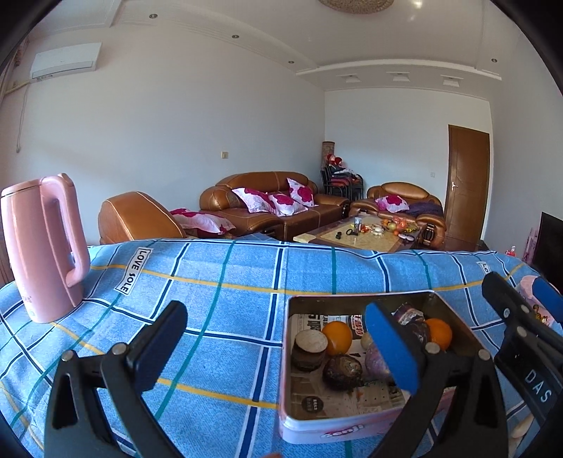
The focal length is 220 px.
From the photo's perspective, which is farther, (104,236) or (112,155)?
(112,155)

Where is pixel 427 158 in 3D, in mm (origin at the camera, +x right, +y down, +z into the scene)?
(2822, -1538, 3039)

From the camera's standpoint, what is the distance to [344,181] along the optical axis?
3.62m

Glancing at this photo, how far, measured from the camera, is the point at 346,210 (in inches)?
132.29

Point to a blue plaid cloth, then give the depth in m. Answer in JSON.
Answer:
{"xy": [225, 282], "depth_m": 0.295}

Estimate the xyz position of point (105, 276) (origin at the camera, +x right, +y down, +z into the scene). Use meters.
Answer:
(-0.301, 0.063, 0.291)

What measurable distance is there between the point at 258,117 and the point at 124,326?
3.24 m

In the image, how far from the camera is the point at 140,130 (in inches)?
66.74

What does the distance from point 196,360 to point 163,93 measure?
8.516 ft

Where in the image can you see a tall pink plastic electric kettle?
(42, 247)

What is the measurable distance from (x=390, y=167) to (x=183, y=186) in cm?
360.0

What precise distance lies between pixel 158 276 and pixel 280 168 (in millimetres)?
3350

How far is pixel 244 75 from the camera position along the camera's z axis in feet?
7.91

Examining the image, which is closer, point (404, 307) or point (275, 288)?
point (404, 307)

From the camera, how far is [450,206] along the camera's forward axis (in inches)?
117.55

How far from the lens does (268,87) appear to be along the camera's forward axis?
9.132 ft

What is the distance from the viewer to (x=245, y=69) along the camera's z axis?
238.5 centimetres

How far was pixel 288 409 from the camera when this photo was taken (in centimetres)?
10.6

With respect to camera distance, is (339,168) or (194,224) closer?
(194,224)
